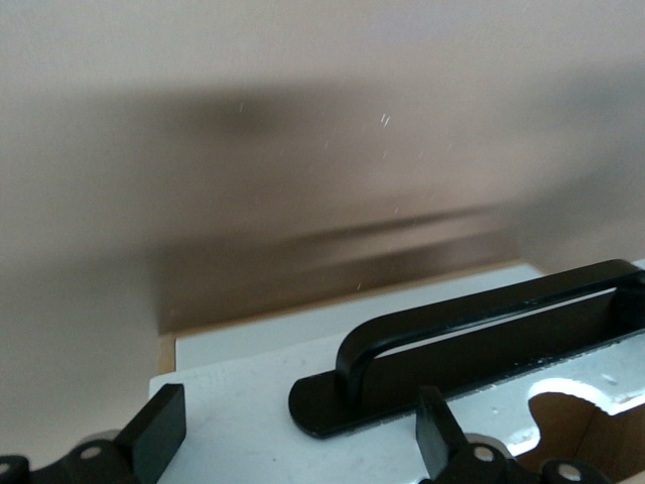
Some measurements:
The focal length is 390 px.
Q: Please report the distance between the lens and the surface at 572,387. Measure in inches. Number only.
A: 7.0
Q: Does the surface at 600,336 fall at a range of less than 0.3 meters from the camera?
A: yes
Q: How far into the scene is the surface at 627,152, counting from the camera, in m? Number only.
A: 0.377
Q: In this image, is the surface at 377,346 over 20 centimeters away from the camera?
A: no
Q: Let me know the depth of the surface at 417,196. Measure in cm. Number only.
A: 31.6
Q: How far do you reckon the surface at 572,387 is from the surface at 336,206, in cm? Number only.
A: 18.3
